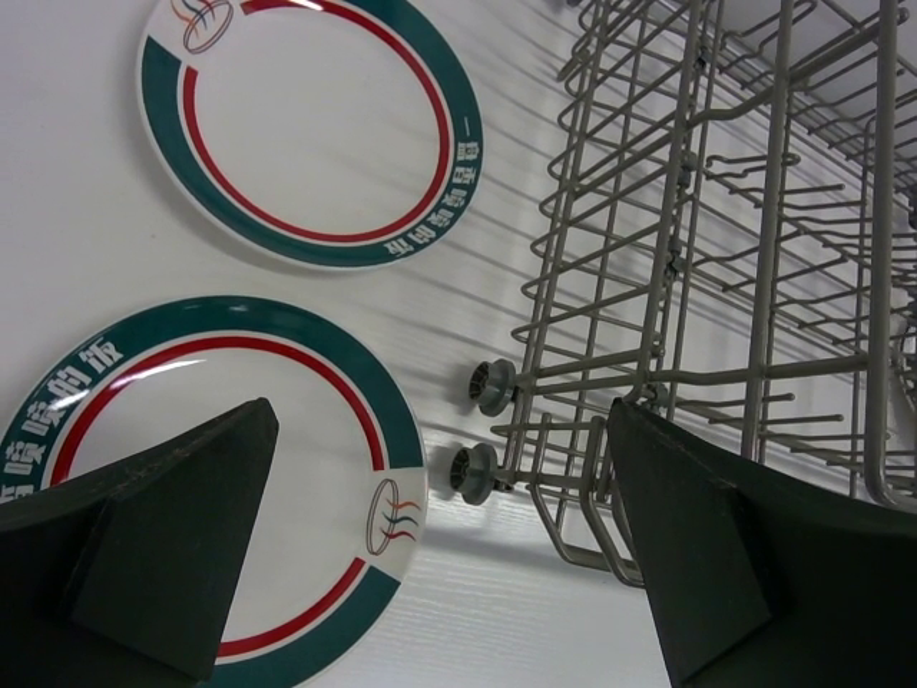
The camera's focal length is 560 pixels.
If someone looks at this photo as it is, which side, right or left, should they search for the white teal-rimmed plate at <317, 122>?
left
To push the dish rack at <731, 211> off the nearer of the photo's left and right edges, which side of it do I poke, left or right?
left
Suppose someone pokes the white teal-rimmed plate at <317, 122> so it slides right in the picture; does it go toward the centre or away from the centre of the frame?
toward the centre
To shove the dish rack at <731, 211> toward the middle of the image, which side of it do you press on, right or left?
right
